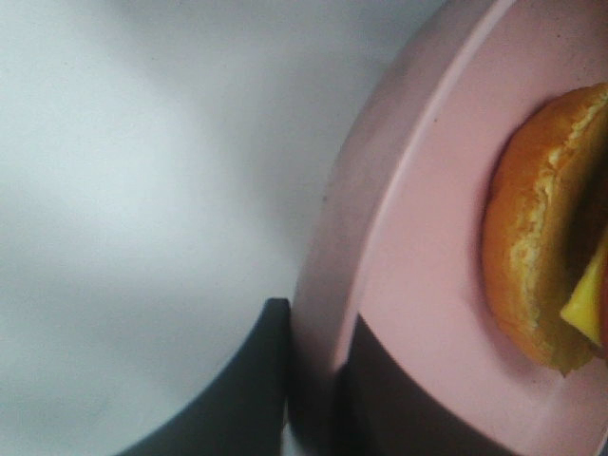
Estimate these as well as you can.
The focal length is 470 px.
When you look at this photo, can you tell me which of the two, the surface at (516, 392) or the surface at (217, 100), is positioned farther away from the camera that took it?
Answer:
surface at (217, 100)
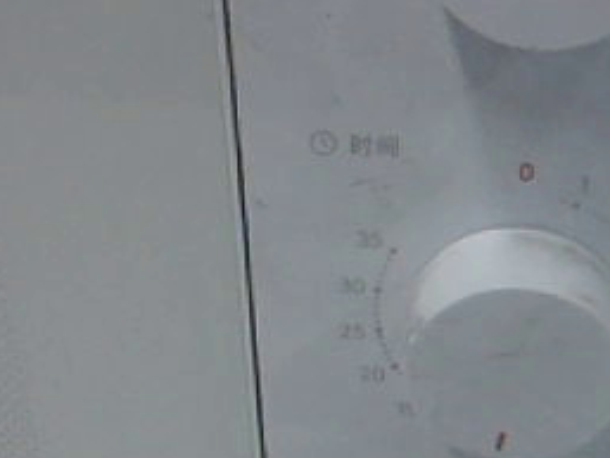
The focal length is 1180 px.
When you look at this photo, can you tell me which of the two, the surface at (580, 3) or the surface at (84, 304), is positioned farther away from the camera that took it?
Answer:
surface at (84, 304)
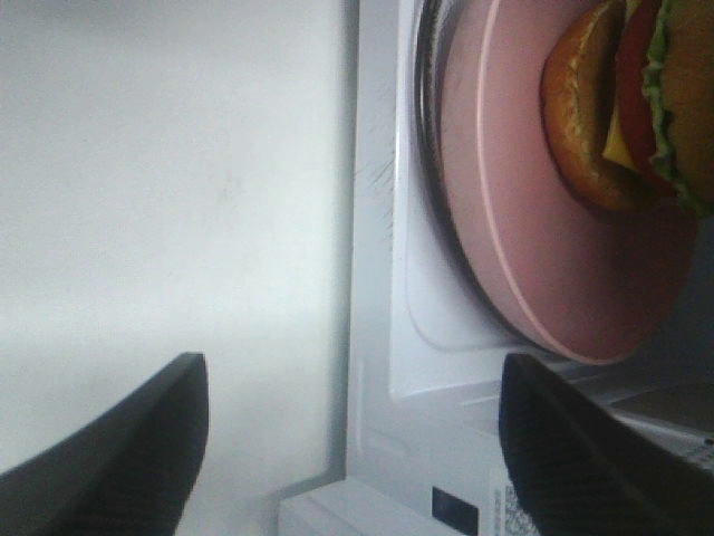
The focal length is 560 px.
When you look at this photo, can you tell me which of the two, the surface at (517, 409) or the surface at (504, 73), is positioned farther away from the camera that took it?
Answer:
surface at (504, 73)
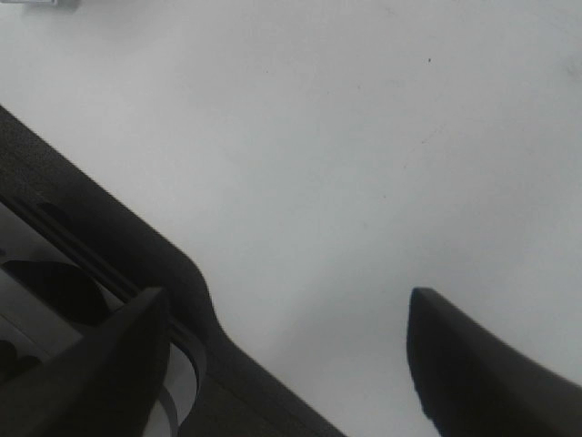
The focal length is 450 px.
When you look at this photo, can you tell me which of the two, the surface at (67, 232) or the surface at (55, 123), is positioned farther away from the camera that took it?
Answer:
surface at (67, 232)
